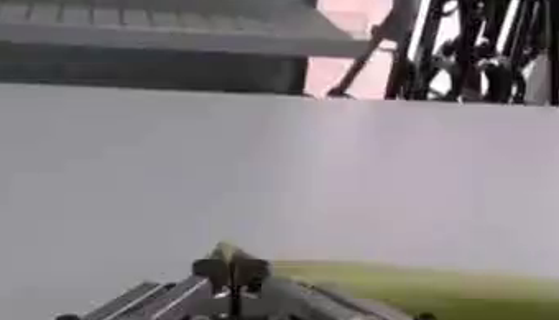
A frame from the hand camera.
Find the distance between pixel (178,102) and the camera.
515 mm
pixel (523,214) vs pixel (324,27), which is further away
Pixel (324,27)
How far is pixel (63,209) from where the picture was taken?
325 mm
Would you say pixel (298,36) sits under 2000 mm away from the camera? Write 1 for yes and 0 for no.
1
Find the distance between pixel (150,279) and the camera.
286 mm
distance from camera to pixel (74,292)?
266 mm
